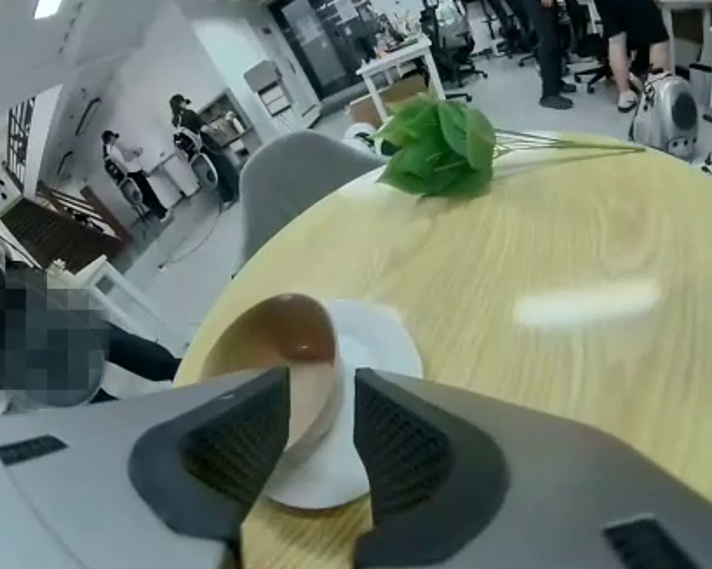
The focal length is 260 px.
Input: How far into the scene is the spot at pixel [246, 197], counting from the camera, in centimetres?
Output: 62.5 centimetres.
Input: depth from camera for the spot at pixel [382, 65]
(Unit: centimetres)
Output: Around 161.3 centimetres.
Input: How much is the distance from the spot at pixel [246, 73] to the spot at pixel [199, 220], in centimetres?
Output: About 221.6 centimetres.
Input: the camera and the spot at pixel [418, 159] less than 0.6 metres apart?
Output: Yes
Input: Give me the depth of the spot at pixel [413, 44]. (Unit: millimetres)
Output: 1796 millimetres.
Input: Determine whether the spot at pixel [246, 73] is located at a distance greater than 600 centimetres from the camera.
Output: No
